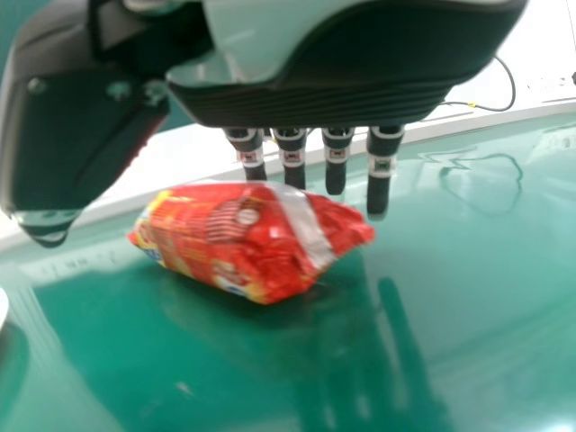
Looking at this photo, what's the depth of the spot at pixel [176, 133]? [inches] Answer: 19.4 inches
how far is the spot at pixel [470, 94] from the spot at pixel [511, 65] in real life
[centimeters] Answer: 21.5 centimeters
